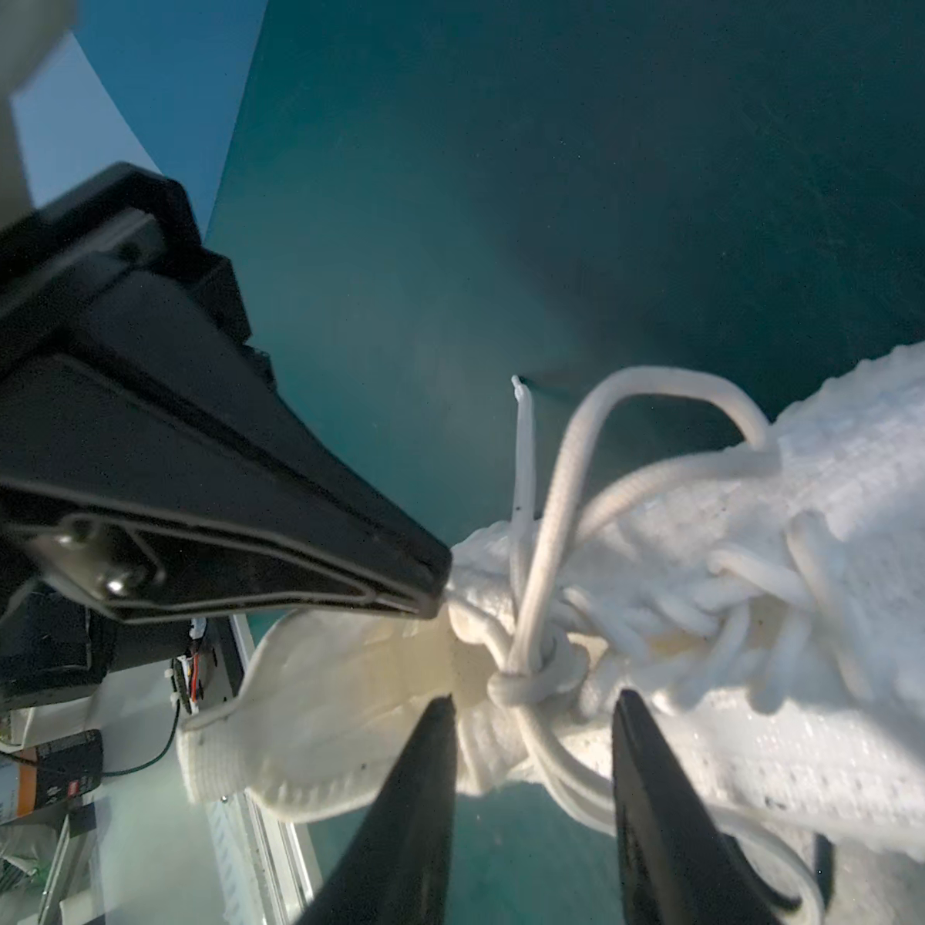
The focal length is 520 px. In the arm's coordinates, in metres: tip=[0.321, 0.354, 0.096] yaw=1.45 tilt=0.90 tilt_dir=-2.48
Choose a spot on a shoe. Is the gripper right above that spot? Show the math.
Shoe: at (923, 608)
Where the gripper would land: (550, 706)
Offset right in the picture ≈ 0.057 m
Offset up in the picture ≈ 0.019 m
Picture right, in the arm's axes = (cos(yaw), sin(yaw)) = (cos(1.45), sin(1.45)) = (0.121, 0.993)
Picture up, in the arm's axes = (-sin(yaw), cos(yaw)) = (-0.993, 0.121)
Move = offset right × picture right + offset up × picture up = 0.057 × (0.121, 0.993) + 0.019 × (-0.993, 0.121) = (-0.012, 0.059) m
Target = tip + move = (0.321, 0.354) + (-0.012, 0.059) = (0.309, 0.413) m
Length of the move = √((-0.012)² + 0.059²) = 0.060 m
Lined up (within 0.02 m)? 0.060 ≥ 0.02, so no
